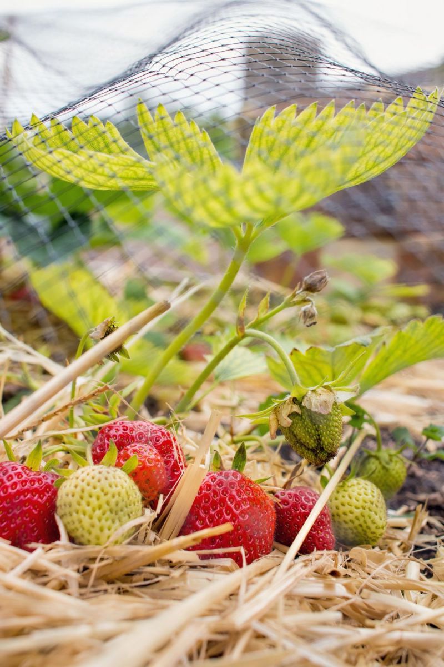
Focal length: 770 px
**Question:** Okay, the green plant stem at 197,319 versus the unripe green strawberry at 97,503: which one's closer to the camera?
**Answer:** unripe green strawberry

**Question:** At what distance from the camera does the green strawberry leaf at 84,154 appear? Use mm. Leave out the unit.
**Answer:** 278

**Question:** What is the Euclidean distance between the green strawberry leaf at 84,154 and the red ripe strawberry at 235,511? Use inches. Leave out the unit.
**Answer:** 5.4

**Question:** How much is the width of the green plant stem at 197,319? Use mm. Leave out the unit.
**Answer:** 4

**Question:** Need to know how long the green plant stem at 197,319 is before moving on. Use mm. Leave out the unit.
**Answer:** 90

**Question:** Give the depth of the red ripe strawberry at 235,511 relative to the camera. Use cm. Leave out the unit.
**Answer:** 26.2

